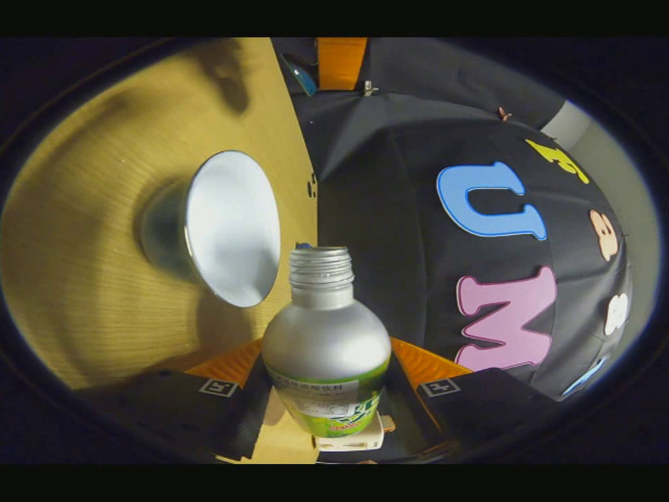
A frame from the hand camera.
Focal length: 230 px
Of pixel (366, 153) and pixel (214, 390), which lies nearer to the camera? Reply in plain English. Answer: Pixel (214, 390), I think.
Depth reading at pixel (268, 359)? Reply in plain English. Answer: Estimated at 9.5 cm.
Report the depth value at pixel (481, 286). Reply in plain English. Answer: 45.6 cm.
